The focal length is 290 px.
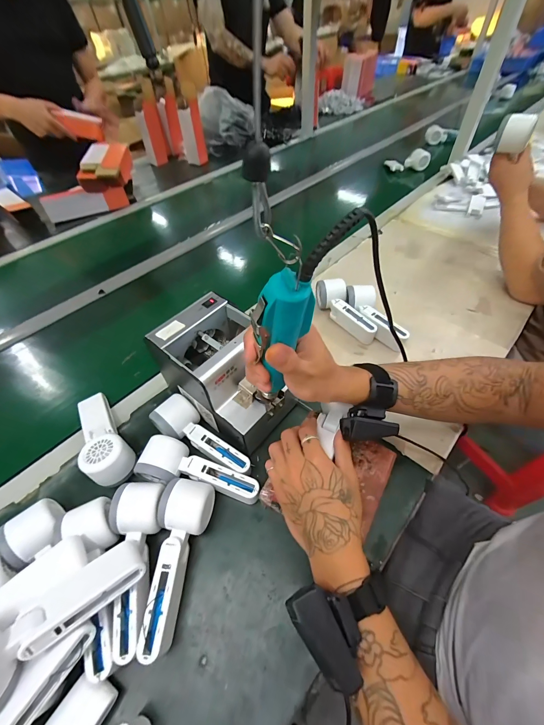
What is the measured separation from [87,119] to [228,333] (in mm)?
1134

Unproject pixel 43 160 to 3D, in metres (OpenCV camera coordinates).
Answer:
(-0.874, -0.772, 1.117)

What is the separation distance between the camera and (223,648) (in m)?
0.31

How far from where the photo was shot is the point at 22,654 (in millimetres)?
241

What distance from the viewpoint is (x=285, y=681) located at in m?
0.29

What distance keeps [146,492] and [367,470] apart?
283 mm

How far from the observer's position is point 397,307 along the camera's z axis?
61.3 centimetres

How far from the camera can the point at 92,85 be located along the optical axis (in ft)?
3.69

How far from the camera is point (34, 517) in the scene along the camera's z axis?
0.35 m

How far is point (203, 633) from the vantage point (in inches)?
12.55

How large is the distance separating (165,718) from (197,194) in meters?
1.52

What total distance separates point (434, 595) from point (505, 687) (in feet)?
0.52

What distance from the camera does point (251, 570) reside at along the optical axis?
1.159 ft

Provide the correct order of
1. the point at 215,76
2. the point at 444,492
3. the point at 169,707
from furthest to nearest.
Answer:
the point at 215,76, the point at 444,492, the point at 169,707

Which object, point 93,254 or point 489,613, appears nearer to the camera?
point 489,613

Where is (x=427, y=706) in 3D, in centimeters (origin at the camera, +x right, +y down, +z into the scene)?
(12.5, 27.5, 23.4)

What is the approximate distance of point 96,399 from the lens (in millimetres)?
479

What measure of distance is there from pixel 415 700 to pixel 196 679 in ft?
0.68

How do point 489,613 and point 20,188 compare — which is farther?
point 20,188

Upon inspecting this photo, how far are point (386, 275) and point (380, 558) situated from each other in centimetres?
56.7

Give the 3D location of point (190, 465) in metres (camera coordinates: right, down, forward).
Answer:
(-0.108, 0.136, 0.387)

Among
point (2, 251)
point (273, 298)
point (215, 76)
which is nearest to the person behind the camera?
point (273, 298)

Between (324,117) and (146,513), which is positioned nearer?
(146,513)
